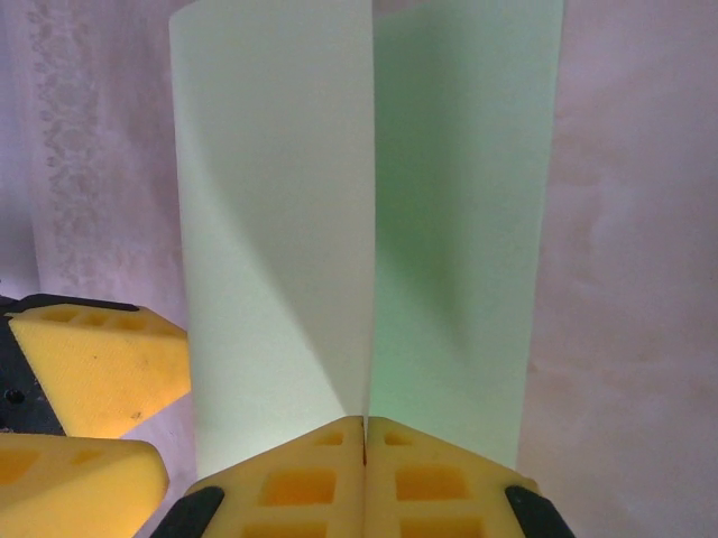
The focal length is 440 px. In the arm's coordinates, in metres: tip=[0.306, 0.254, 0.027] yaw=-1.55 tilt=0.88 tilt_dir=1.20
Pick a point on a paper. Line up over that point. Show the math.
Paper: pixel (273, 81)
Going straight down, the gripper lands at: (414, 416)
Offset right in the image ≈ -0.023 m
Offset up in the image ≈ 0.076 m
Image right, in the arm's axes = (cos(yaw), sin(yaw)) = (cos(-1.55), sin(-1.55)) = (0.021, -1.000)
Image up, in the arm's axes = (-sin(yaw), cos(yaw)) = (1.000, 0.021)
Move = offset right * image right + offset up * image up = -0.023 * (0.021, -1.000) + 0.076 * (1.000, 0.021) = (0.076, 0.025) m
New position = tip + move = (0.306, 0.254) + (0.076, 0.025) = (0.382, 0.279) m
Distance to move = sqrt(0.076^2 + 0.025^2) = 0.080 m
Lined up already (within 0.02 m)? 0.080 >= 0.02, so no
